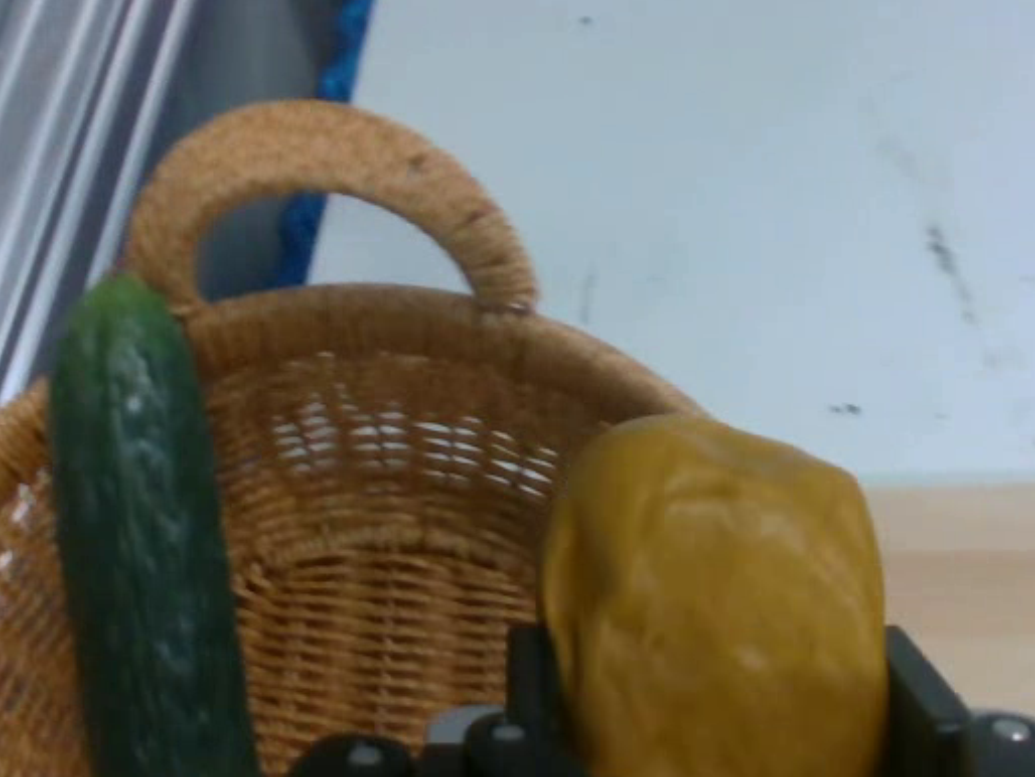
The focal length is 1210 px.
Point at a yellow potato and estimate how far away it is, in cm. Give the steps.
Pixel: (715, 637)
Endpoints: (554, 643), (882, 643)
Size in the image = 882 - 554 = 328 px
True size ≈ 4.2 cm
Distance from the camera = focal length · true size / size in the image = 1210 · 4.2 / 328 = 15.5 cm
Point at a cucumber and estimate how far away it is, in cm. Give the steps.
Pixel: (152, 610)
Endpoints: (71, 620), (234, 596)
Size in the image = √((234 - 71)² + (620 - 596)²) = 165 px
True size ≈ 3.6 cm
Distance from the camera = focal length · true size / size in the image = 1210 · 3.6 / 165 = 26.4 cm
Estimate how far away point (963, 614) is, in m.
0.342
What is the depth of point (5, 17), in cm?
47.1
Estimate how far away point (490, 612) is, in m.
0.350
